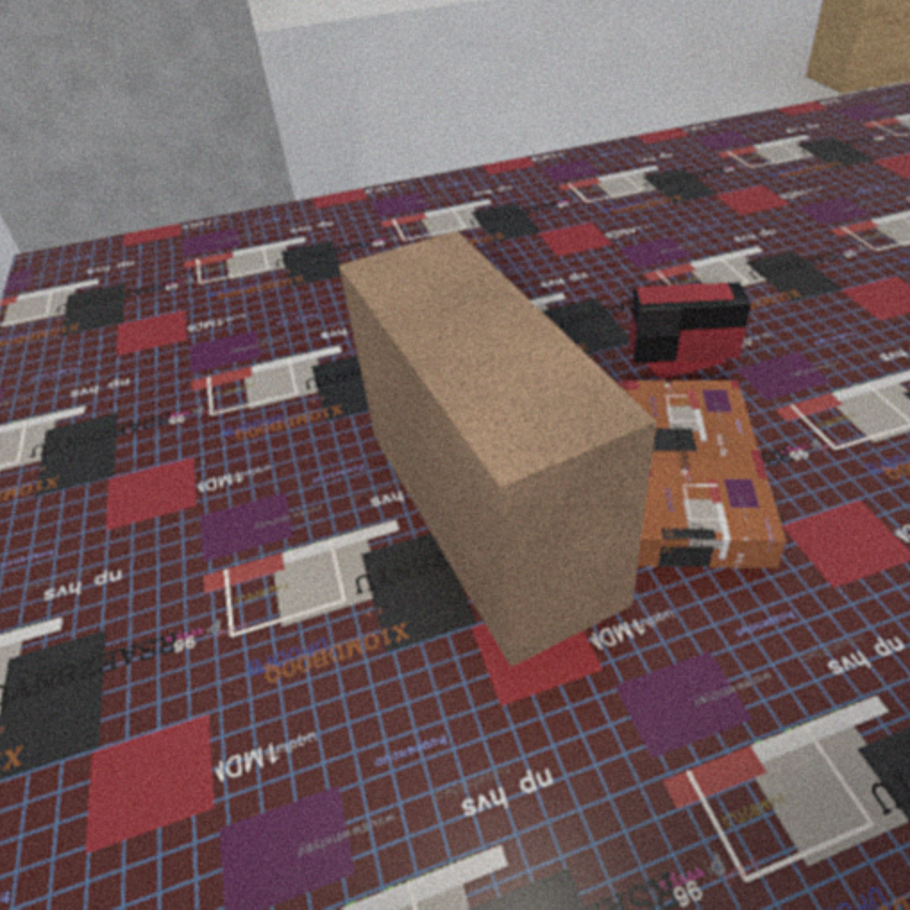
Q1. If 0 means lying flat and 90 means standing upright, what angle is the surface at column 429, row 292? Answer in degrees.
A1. ~0 deg.

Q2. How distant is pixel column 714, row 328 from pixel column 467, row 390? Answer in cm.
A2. ~23.5 cm.

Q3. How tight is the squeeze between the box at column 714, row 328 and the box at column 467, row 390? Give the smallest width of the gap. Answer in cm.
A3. ~10.8 cm.

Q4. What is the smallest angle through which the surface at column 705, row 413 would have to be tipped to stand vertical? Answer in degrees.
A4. ~90 deg.

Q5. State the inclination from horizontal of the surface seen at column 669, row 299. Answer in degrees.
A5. ~2 deg.

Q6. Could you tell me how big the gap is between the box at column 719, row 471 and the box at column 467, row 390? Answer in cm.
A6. ~1.3 cm.

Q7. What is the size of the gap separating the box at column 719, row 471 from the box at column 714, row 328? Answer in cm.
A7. ~4.4 cm.

